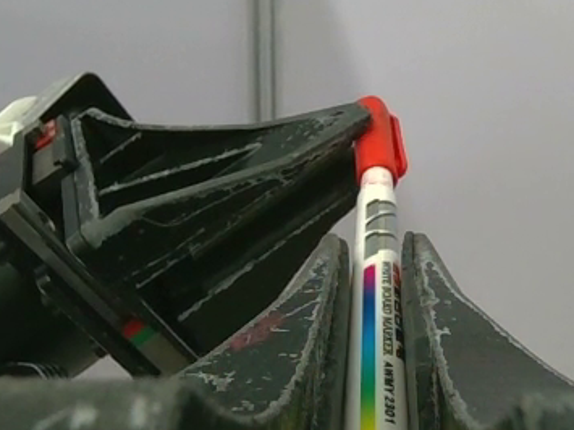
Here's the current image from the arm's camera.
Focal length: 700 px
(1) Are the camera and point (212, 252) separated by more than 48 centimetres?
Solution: no
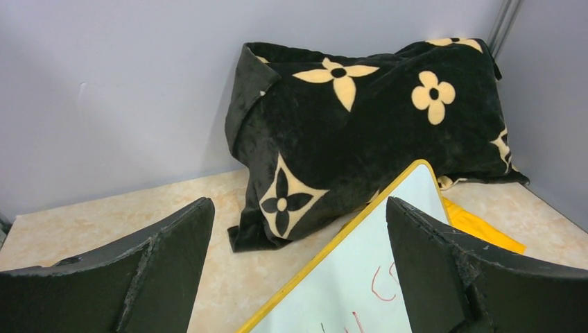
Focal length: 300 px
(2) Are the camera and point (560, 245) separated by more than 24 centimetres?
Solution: yes
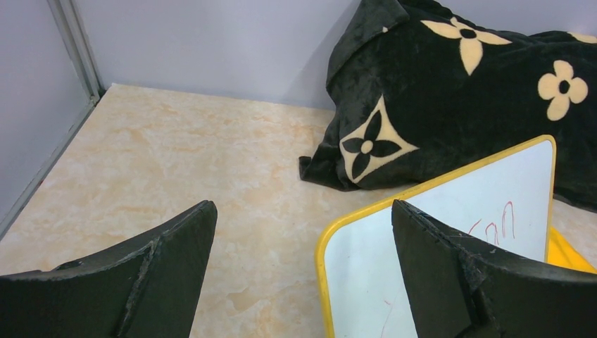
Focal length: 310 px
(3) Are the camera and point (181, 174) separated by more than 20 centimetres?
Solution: yes
